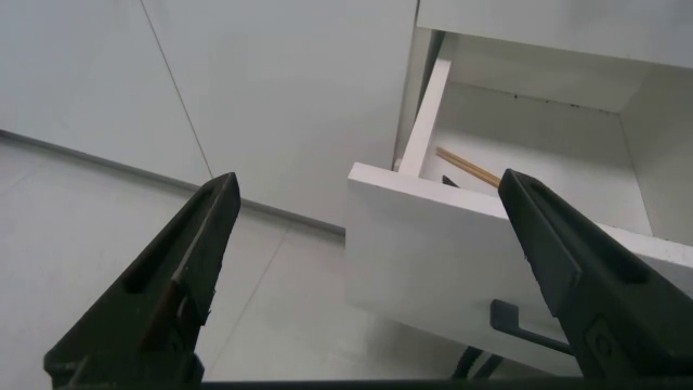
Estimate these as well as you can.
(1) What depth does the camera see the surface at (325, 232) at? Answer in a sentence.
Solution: Along the camera's viewing axis, the surface at (325, 232) is 83.3 cm out.
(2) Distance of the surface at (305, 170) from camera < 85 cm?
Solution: Yes
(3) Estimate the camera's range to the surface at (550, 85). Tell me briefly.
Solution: The surface at (550, 85) is at a depth of 58.7 cm.
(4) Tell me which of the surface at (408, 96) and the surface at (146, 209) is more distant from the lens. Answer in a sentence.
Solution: In terms of distance to the camera, between the surface at (408, 96) and the surface at (146, 209) the larger belongs to the surface at (146, 209).
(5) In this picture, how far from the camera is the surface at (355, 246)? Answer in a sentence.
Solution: The image puts the surface at (355, 246) at a depth of 28.1 cm.
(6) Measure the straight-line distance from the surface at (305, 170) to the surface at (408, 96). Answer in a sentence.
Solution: The surface at (408, 96) lies at a distance from the surface at (305, 170) of about 24.8 cm.
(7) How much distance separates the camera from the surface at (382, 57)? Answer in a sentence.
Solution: From the lens, the surface at (382, 57) is about 43.6 cm away.
